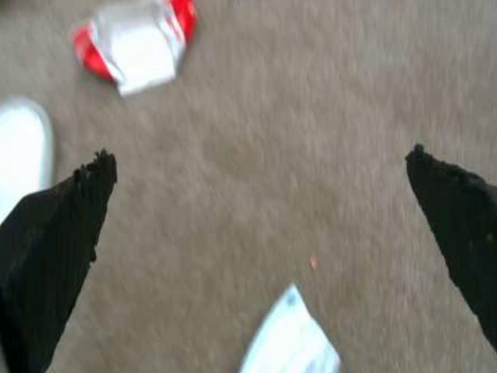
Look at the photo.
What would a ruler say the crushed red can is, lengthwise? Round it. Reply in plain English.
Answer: The object referred to as the crushed red can is roughly 5 inches long.
